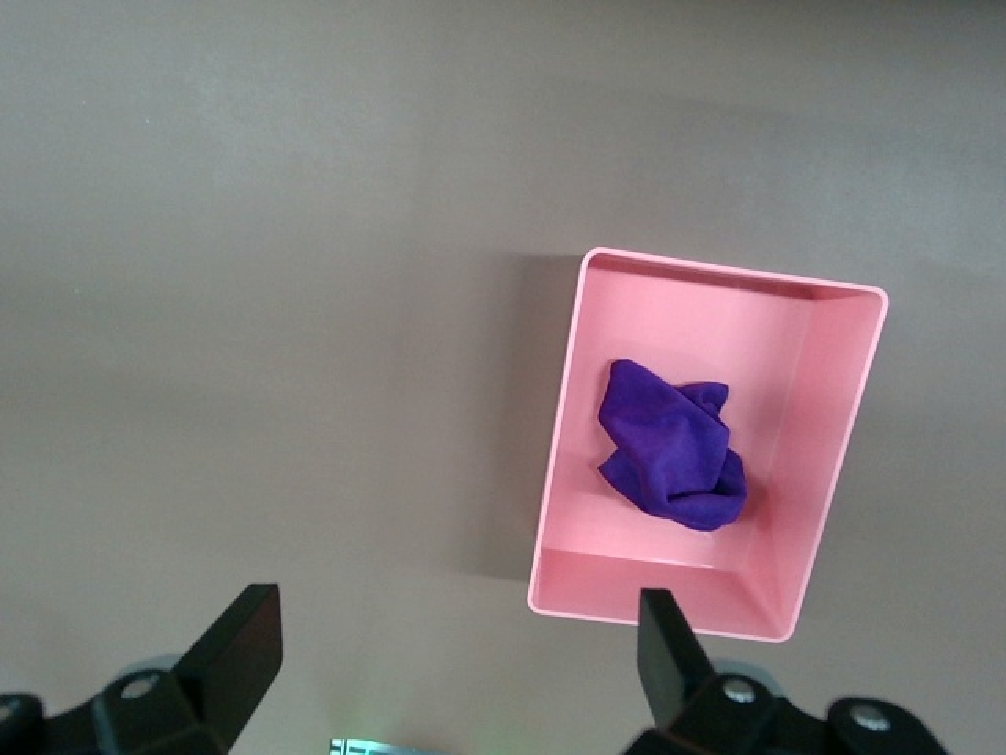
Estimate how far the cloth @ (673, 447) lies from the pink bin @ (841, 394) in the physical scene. 5.8 inches
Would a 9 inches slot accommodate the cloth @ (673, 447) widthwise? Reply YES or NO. YES
